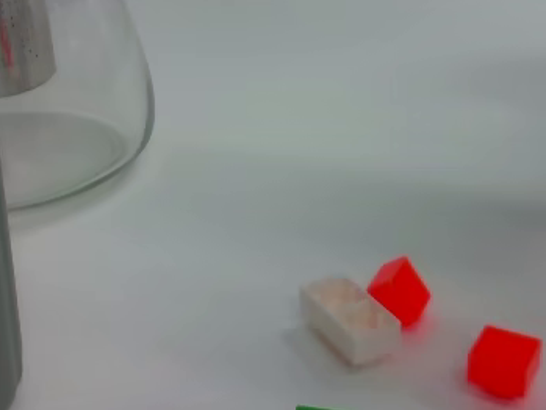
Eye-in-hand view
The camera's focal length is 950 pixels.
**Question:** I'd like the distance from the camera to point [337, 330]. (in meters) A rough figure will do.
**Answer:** roughly 0.28 meters

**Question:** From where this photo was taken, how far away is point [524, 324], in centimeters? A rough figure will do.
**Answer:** roughly 30 centimeters

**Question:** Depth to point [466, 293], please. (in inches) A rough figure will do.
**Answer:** roughly 12 inches

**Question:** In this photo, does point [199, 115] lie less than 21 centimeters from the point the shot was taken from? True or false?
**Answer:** false

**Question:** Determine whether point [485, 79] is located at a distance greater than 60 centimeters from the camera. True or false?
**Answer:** false

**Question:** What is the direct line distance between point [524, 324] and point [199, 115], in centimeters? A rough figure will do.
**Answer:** roughly 21 centimeters

